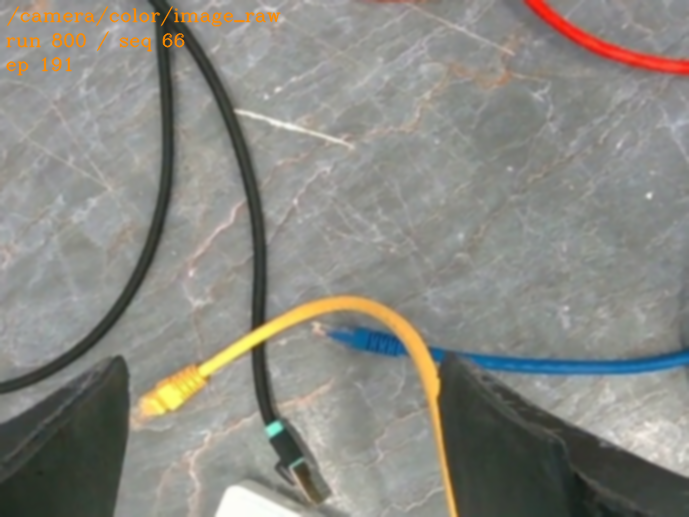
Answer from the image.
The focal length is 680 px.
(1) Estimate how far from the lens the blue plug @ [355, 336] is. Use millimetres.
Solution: 310 mm
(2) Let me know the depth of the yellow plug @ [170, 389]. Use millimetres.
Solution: 323 mm
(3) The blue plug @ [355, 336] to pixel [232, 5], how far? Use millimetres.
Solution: 189 mm
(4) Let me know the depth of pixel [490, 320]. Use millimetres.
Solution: 319 mm
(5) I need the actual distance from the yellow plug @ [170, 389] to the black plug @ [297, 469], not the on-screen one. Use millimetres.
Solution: 73 mm
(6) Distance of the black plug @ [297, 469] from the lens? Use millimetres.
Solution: 306 mm
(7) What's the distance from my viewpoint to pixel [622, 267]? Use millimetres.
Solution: 317 mm
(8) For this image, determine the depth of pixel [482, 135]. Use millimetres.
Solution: 335 mm
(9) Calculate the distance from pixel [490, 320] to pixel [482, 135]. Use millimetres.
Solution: 89 mm
